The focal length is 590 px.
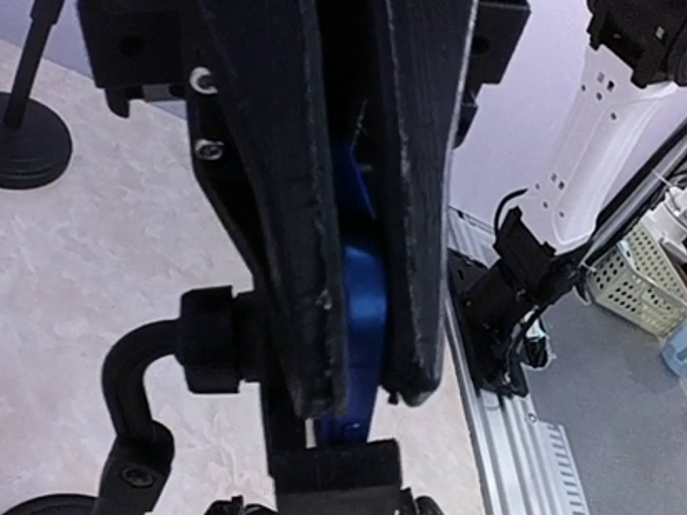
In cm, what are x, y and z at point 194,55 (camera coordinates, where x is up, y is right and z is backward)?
(3.8, -2.8, -10.3)

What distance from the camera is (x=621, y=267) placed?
81.3 centimetres

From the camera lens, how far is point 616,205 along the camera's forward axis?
80.5cm

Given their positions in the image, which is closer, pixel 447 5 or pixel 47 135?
pixel 447 5

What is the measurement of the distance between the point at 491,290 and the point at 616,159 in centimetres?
19.2

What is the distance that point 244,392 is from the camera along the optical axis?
1.285ft

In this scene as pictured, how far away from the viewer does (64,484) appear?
276 millimetres

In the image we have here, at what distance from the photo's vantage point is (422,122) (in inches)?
3.45

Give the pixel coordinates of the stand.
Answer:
[139, 414]

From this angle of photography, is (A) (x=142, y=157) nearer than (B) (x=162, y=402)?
No

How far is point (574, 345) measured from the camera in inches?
27.84

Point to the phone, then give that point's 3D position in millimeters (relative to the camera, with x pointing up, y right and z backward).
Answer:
[359,280], at (-3, 2, -86)

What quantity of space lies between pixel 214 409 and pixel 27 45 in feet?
0.960

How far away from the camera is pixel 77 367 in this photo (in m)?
0.332

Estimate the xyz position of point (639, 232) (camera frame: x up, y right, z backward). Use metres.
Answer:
(0.044, 0.580, -1.057)

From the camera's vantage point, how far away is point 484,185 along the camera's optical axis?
2.594 feet

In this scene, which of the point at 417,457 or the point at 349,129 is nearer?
the point at 349,129

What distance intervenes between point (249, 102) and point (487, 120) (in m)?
0.690

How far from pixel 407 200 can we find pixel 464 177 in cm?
71.9
